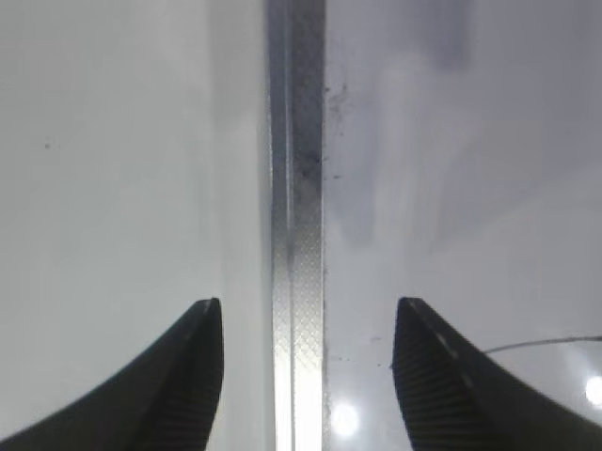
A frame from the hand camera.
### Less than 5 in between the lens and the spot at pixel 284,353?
No.

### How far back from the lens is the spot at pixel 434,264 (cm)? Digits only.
16

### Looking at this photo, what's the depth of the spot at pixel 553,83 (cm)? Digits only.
15

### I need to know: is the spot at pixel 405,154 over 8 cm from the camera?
Yes.

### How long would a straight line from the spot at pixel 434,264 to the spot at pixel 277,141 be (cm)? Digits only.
7

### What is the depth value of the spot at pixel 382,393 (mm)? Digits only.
171

